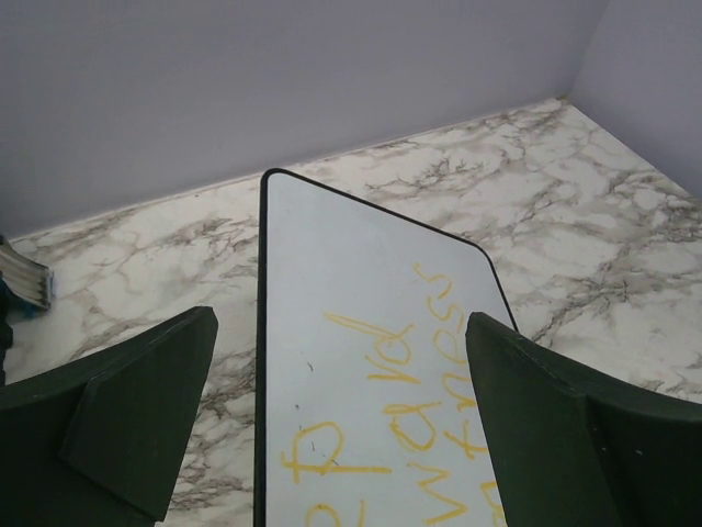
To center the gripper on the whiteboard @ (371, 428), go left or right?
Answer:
right
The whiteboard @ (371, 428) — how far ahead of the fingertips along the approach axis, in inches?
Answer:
0.9 inches
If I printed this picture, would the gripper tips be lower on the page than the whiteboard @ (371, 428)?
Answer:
no
